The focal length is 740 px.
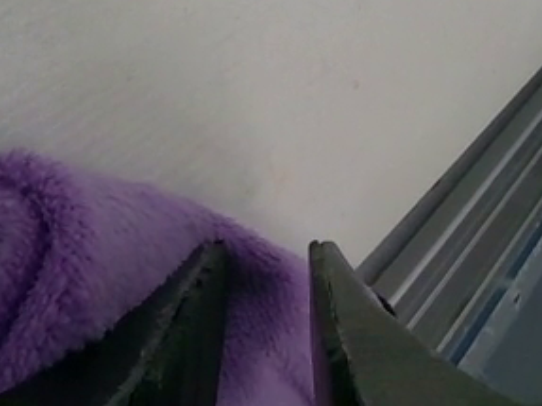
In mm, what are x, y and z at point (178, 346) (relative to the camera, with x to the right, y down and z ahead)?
(-12, 19, 101)

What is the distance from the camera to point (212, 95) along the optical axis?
15.2 centimetres

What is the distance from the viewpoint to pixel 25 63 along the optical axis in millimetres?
116

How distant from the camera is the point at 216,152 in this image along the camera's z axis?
158mm

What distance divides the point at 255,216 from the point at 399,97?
0.216 feet

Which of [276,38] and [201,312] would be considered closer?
[201,312]

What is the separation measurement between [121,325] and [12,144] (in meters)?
0.037

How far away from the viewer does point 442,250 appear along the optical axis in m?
0.261

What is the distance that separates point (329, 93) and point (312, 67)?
1.1cm

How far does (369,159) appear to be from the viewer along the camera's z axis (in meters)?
0.209

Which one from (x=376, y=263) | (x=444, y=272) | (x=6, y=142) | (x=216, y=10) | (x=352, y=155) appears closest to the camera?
(x=6, y=142)

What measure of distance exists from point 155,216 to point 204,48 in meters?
0.037

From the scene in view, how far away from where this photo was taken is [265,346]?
15.4 cm

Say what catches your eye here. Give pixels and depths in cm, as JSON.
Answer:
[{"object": "purple towel", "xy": [21, 265], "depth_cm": 10.9}, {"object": "aluminium rail", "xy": [541, 152], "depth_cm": 31.9}]

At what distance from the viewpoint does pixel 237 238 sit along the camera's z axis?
0.150 m

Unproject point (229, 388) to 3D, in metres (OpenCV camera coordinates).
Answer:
(-0.008, 0.036, 0.151)

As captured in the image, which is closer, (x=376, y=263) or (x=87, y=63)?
(x=87, y=63)

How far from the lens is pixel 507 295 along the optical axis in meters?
0.330
